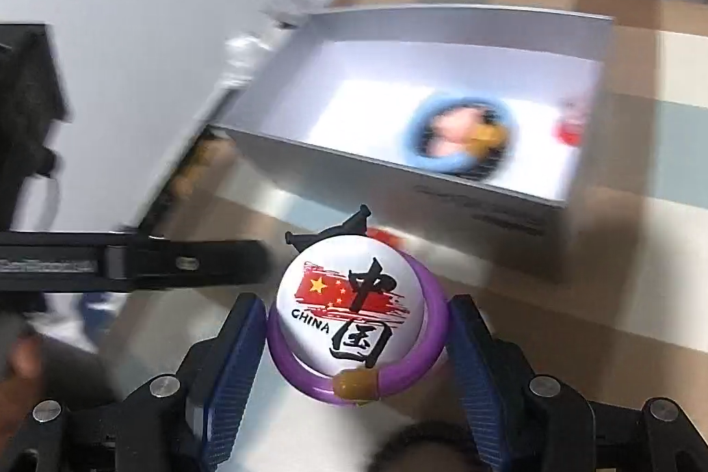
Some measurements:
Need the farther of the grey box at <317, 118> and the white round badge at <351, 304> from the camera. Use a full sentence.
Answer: Of the grey box at <317, 118> and the white round badge at <351, 304>, the one sitting further away is the grey box.
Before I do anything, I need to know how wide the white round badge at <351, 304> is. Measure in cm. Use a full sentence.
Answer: The white round badge at <351, 304> measures 4.0 cm across.
